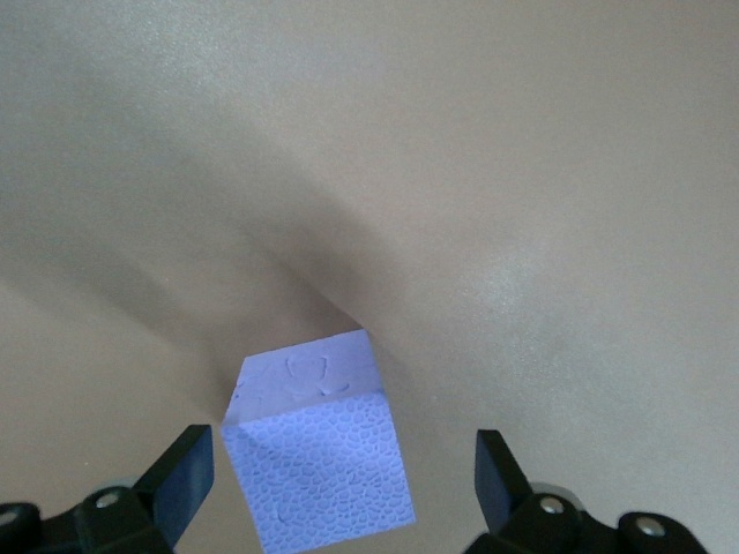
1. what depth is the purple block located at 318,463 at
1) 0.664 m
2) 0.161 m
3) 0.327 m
2
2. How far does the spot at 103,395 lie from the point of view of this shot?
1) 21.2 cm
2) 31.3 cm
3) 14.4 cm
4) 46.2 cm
1
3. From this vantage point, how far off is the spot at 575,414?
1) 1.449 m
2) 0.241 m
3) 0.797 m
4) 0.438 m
2
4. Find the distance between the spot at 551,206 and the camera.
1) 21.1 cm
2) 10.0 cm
1
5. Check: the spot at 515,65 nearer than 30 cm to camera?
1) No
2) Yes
2
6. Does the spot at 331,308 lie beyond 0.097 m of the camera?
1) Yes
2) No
1
